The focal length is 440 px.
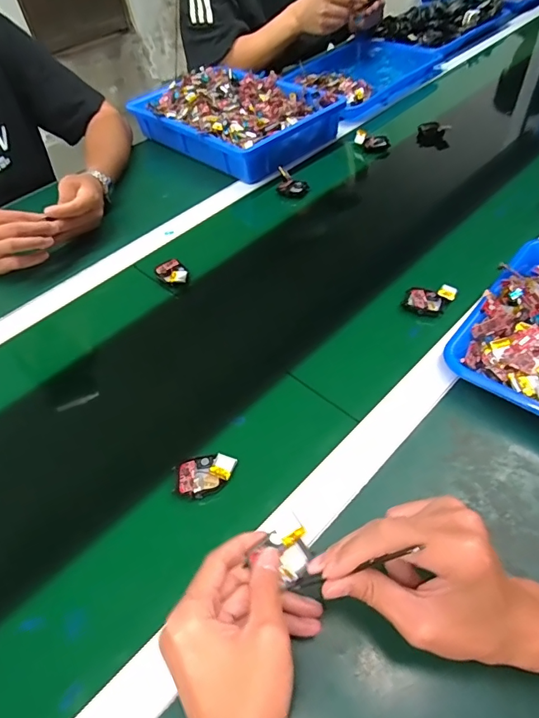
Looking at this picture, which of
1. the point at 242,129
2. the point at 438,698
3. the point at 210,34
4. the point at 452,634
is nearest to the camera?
the point at 452,634

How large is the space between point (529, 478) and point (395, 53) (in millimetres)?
995

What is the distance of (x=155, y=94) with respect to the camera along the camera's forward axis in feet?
2.878

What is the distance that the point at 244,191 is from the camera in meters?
0.732

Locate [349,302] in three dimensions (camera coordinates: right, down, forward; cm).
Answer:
(28.5, -20.2, 157.2)

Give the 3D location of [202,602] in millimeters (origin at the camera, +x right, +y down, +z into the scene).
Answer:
(-42, 153, 276)

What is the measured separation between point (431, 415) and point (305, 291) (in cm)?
126.2

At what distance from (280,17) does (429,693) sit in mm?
1204

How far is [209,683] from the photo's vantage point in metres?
0.248

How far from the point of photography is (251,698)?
24.4 cm

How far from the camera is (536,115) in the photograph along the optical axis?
139.6cm

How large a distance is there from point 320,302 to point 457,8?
887 millimetres

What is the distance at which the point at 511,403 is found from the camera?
15.67 inches

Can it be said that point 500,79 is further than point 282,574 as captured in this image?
Yes

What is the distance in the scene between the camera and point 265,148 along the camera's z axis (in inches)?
27.22

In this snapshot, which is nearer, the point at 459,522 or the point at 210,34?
the point at 459,522

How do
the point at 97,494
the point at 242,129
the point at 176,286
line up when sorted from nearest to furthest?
the point at 176,286, the point at 242,129, the point at 97,494

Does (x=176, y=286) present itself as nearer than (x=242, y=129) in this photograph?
Yes

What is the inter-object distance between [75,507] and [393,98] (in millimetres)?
1026

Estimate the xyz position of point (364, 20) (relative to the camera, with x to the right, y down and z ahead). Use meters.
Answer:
(0.209, -0.747, 0.972)

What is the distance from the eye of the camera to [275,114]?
784 mm

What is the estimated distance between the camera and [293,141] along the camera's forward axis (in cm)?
75.0

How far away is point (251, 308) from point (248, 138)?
0.989 feet
